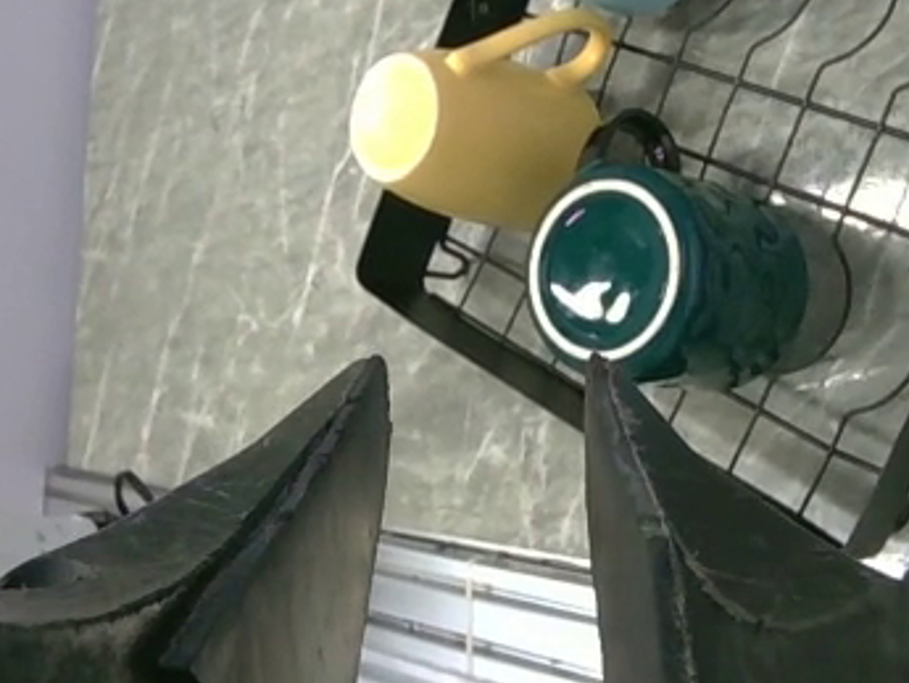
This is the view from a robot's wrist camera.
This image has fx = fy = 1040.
(1) Could the gripper sweep through the whole right half of the photo and hit the teal-green mug at (665, 275)?
Solution: yes
(2) If you average the pixel positions of the teal-green mug at (665, 275) and the beige cup at (472, 133), is the result to the right or left of the beige cup at (472, 133)?
Solution: right
(3) A caption banner slides in from one edge of the photo. From which edge, top or bottom, must it come to cover the beige cup at (472, 133) before the teal-green mug at (665, 275)?
Solution: top
